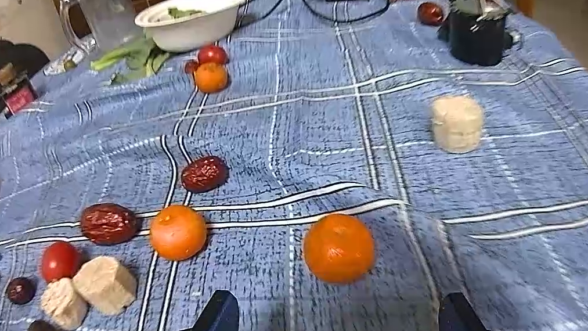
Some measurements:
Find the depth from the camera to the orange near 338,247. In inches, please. 6.3 in
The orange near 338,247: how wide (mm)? 34 mm
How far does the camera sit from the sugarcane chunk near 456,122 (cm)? 20.9 cm
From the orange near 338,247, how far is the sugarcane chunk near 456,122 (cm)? 11.3 cm
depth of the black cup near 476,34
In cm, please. 28.2 cm
